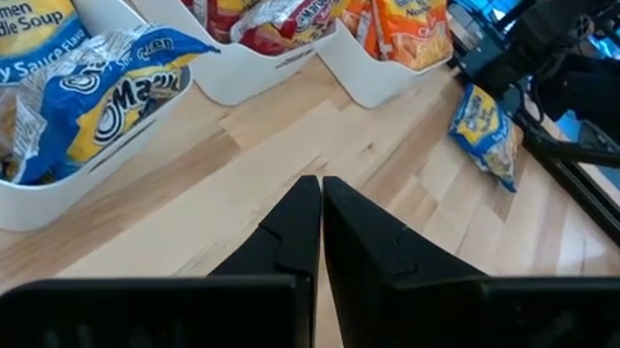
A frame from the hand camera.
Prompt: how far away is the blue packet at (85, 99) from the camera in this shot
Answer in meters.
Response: 0.166 meters

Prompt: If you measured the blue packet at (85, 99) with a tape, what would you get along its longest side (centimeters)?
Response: 10.6 centimeters

